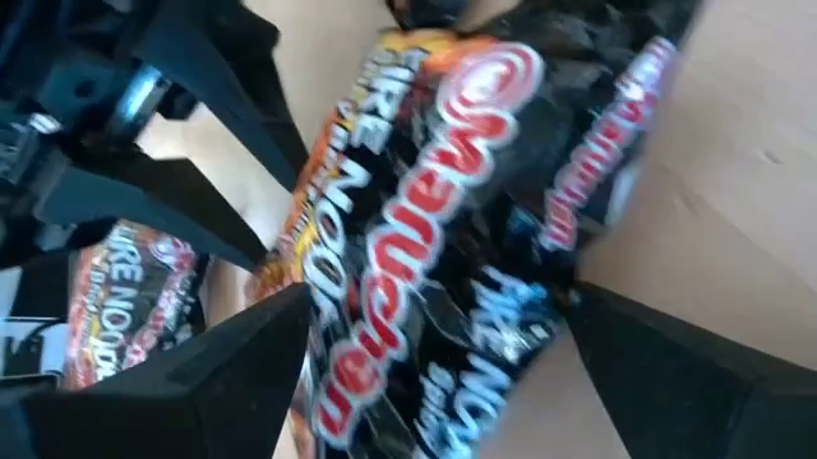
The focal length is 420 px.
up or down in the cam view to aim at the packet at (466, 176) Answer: up
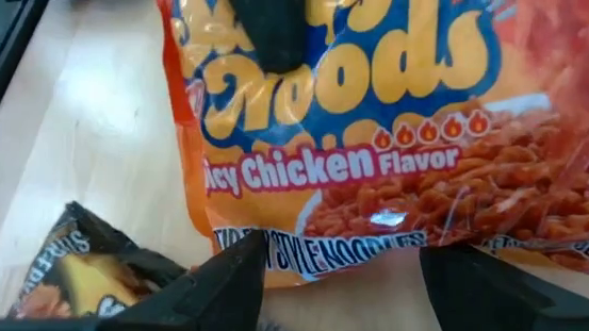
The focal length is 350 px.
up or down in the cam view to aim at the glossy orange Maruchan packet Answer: up
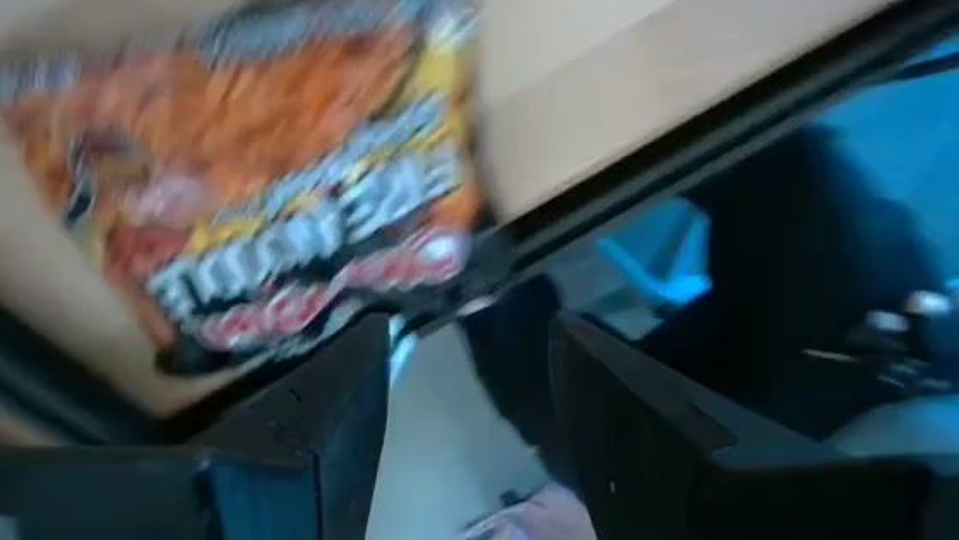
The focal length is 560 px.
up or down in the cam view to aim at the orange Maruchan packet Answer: up
